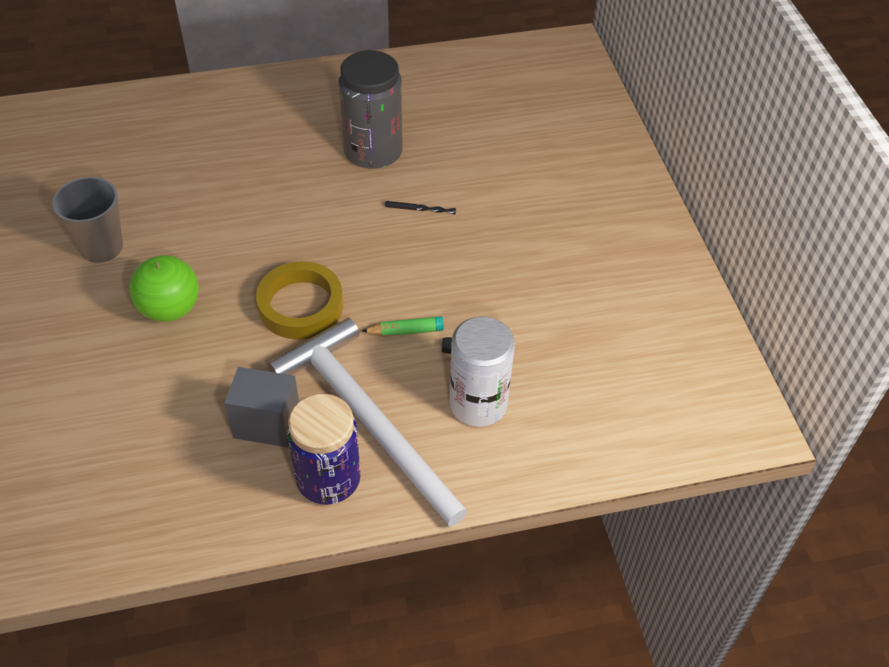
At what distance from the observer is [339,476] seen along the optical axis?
3.539 ft

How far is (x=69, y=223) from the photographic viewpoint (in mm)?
1258

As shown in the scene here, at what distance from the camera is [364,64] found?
4.435 ft

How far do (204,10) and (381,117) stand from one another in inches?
58.72

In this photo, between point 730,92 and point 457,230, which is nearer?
point 730,92

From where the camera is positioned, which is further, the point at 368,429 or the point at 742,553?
the point at 742,553

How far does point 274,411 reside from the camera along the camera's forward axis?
1.111 metres

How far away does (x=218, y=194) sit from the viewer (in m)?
1.403

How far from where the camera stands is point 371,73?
4.397 feet

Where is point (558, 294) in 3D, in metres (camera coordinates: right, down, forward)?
(0.140, -0.048, 1.307)

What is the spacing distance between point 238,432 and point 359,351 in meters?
0.177

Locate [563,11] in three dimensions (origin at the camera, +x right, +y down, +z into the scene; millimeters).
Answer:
(350, -947, 3119)

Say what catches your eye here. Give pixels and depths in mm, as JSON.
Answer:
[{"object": "jar", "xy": [371, 109], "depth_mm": 1350}, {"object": "block", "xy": [261, 405], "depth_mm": 1115}]

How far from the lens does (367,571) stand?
201.2cm

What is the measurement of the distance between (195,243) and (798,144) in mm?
732

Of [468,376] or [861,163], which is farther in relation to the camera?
[468,376]

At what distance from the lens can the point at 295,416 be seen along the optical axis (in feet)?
3.447

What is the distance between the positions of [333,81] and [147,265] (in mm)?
469
